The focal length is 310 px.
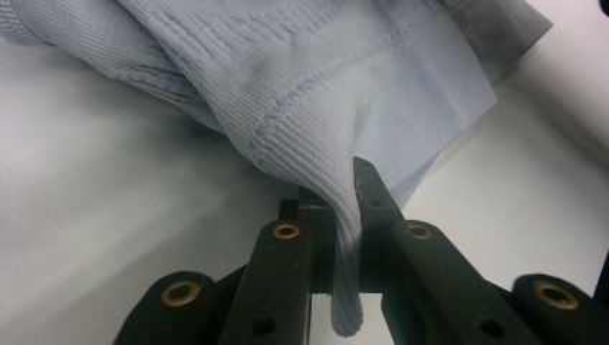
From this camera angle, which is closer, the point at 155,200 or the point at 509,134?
the point at 155,200

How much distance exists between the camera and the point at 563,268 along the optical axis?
0.557 ft

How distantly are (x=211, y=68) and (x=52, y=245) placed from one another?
3.04 inches

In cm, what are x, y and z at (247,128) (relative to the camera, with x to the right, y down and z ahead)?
(-1.6, -1.2, 8.7)

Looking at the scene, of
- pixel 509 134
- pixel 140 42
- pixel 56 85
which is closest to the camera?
pixel 140 42

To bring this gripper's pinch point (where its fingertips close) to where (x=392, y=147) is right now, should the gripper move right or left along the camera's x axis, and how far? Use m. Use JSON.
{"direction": "right", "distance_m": 0.032}

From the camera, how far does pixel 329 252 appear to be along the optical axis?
8.1 cm

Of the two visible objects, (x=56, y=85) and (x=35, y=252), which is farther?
(x=56, y=85)

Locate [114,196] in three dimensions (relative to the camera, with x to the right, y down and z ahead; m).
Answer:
(-0.068, 0.008, 0.111)

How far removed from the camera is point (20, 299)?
0.09 meters

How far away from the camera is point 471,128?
18.8 cm

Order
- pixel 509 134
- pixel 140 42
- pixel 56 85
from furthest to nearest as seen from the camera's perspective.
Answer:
1. pixel 509 134
2. pixel 56 85
3. pixel 140 42

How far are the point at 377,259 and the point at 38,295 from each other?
4.01 inches

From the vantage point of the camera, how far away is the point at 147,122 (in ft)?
0.41

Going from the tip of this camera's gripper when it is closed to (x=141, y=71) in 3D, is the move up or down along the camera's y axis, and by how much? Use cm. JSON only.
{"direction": "up", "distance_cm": 3.9}

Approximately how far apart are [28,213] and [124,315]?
46 mm

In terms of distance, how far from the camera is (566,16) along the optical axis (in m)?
0.29

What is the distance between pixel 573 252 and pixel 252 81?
20.3cm

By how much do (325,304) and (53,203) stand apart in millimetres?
98

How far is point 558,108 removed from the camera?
0.23 metres

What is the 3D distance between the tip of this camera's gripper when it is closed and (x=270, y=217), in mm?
25

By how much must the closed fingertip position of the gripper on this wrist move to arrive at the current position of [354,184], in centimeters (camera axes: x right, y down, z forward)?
(0.5, -0.4, -1.9)

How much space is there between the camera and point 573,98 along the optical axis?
24.1 centimetres

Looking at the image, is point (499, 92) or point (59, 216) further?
point (499, 92)

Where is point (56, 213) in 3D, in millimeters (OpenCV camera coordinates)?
(-83, 14, 104)

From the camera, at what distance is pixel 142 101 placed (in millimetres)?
129

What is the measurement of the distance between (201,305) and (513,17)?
10.88 inches
